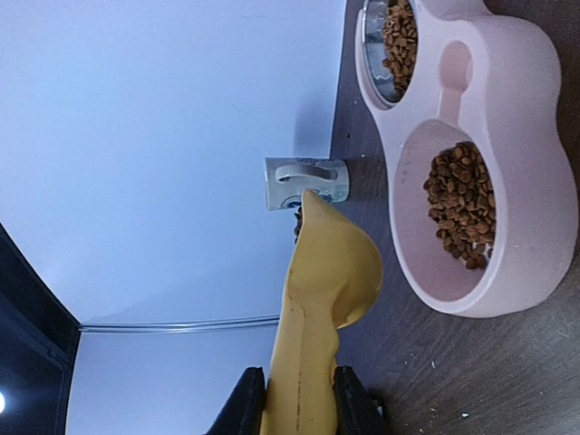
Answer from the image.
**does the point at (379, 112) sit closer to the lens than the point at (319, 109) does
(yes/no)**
Yes

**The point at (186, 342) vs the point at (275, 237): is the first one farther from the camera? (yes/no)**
Yes

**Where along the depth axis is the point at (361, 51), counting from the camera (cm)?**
27.8 cm

